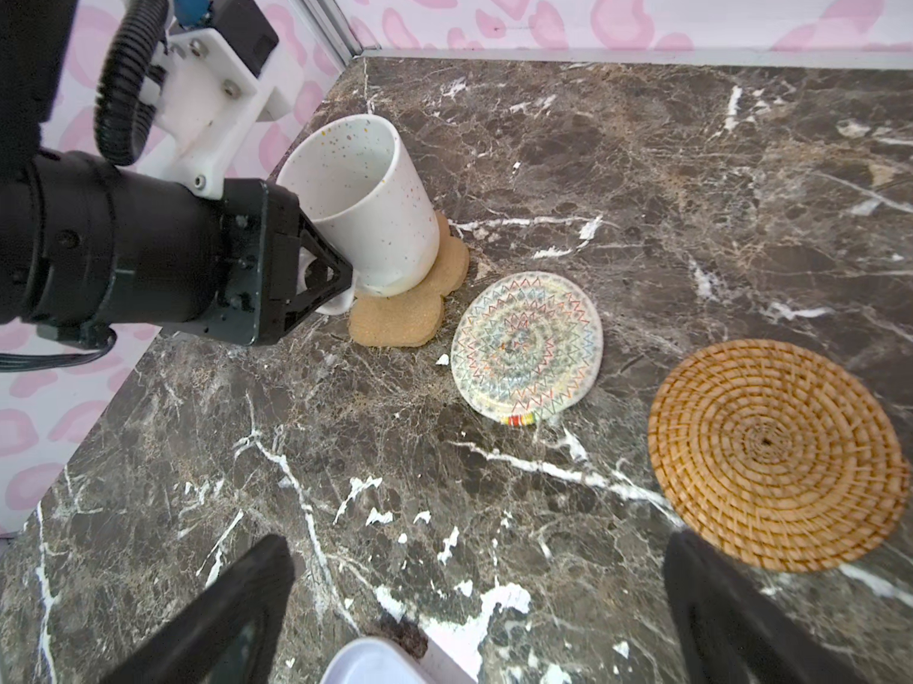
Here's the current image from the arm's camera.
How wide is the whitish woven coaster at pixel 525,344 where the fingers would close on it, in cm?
10.6 centimetres wide.
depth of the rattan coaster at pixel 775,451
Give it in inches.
I'd estimate 8.0 inches.
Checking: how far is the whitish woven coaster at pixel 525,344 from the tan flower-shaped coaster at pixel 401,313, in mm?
Straight line: 111 millimetres.
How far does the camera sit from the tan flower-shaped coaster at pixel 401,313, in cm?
It's roughly 33.0 centimetres from the lens.
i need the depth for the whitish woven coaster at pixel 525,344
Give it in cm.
Roughly 27.7 centimetres from the viewpoint.
